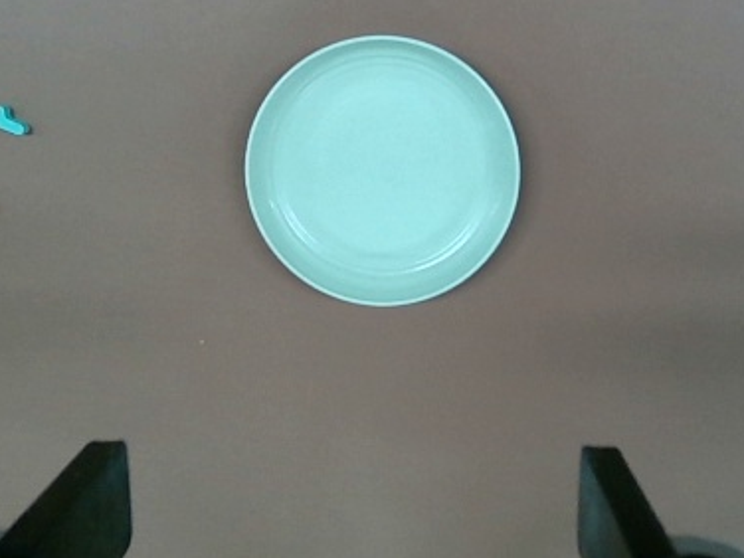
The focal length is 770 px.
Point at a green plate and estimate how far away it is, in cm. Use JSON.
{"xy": [382, 171], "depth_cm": 57.3}
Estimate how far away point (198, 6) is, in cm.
56.0
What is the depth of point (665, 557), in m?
0.113
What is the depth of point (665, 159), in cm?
56.9
